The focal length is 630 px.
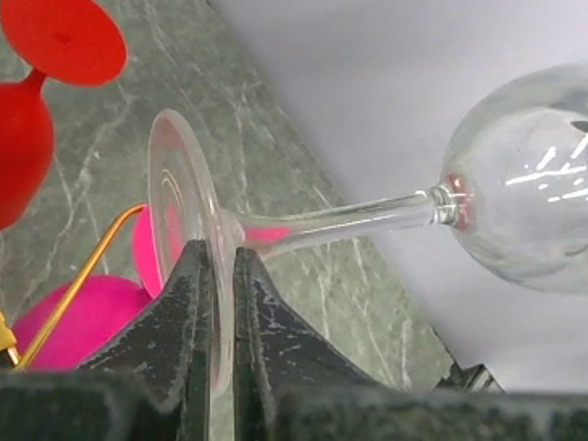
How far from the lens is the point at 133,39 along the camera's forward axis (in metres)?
0.795

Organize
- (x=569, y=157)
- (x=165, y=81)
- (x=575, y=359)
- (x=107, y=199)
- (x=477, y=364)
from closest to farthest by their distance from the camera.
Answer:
(x=569, y=157), (x=107, y=199), (x=165, y=81), (x=575, y=359), (x=477, y=364)

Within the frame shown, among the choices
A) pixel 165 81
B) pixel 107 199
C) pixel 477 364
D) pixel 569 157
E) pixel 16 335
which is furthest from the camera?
pixel 477 364

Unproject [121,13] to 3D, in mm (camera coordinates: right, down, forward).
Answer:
(-228, -274, 804)

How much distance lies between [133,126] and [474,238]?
1.969 feet

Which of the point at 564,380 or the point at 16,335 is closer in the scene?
the point at 16,335

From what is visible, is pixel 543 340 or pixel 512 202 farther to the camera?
pixel 543 340

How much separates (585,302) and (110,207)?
1.945 feet

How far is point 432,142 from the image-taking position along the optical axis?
2.858ft

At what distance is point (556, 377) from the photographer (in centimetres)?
88.4

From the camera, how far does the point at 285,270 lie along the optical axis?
0.775 m

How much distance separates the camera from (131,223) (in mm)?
656

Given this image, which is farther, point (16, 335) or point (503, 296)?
point (503, 296)

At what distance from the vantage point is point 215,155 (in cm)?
79.3

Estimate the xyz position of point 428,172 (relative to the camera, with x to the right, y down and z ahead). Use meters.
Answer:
(0.183, -0.068, 0.888)

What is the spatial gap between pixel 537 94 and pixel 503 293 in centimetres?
74.4

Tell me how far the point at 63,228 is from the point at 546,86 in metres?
0.515

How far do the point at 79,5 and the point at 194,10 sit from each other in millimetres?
590

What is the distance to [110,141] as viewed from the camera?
0.691 metres

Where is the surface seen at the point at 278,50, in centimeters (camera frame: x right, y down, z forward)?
(-2.4, -26.0, 95.6)

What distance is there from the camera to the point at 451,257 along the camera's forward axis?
910mm

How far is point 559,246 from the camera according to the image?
174 millimetres

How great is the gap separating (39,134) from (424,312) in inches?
27.63
